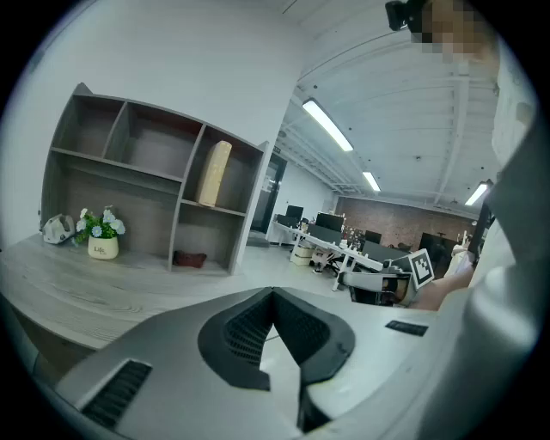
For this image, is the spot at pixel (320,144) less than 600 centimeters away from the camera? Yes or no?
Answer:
Yes.
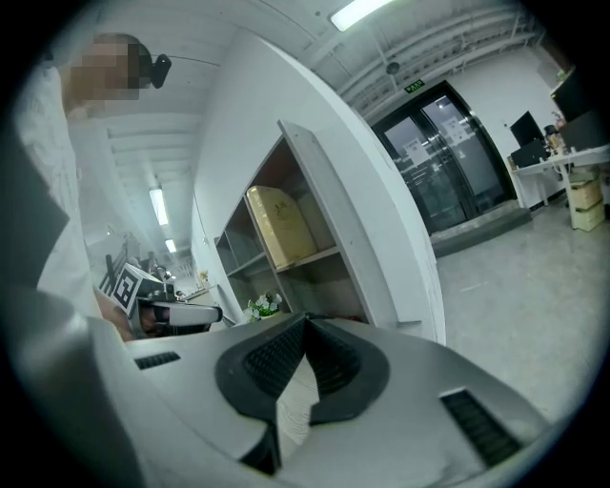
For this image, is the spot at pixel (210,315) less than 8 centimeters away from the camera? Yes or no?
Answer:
No.
